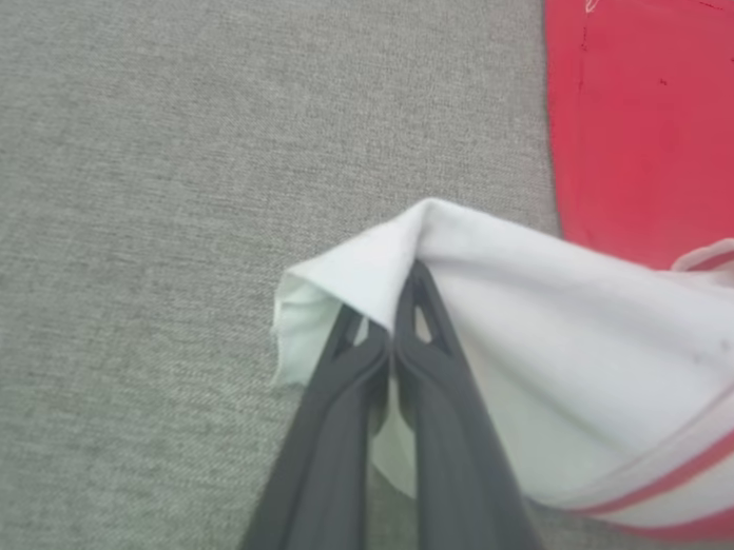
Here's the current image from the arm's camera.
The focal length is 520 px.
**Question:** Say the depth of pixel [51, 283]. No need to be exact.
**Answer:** I'd say 14 cm.

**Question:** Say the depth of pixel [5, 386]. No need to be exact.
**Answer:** I'd say 13 cm.

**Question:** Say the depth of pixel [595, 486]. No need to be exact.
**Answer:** I'd say 10 cm.

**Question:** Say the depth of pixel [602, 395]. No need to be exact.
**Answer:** I'd say 9 cm.

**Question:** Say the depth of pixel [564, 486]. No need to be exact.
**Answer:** I'd say 10 cm.

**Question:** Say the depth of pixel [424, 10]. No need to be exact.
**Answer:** I'd say 23 cm.

